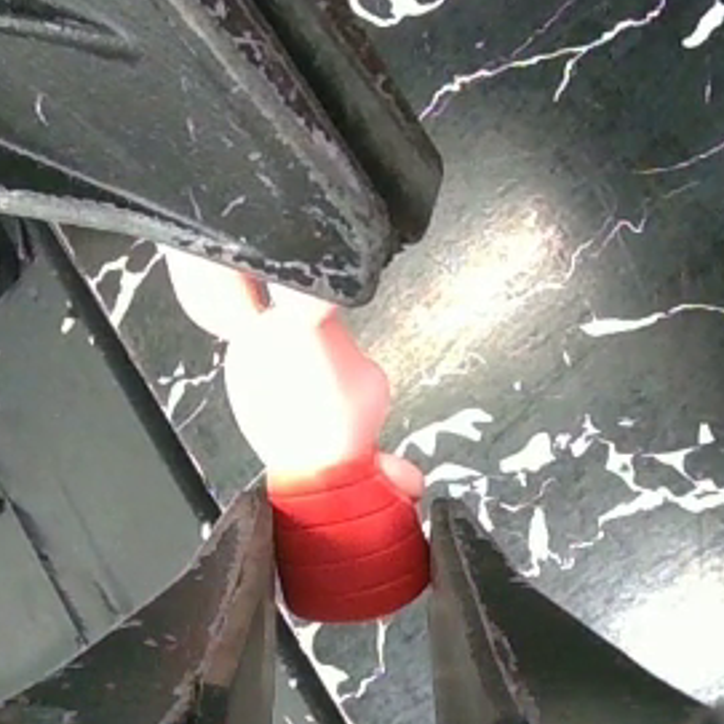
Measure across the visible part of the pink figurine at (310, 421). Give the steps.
True size ≈ 1.9 cm
Edge pixels: (252, 442), (388, 394)
Size in the image = √((388 - 252)² + (442 - 394)²) = 144 px
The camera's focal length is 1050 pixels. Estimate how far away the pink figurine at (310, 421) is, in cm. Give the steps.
Depth = focal length × true size / size in the image = 1050 × 1.9 / 144 = 13.9 cm
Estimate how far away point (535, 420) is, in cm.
25.6
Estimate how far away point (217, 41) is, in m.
0.098
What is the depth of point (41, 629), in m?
0.335
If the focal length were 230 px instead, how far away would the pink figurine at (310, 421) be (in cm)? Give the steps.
Depth = focal length × true size / size in the image = 230 × 1.9 / 144 = 3.0 cm
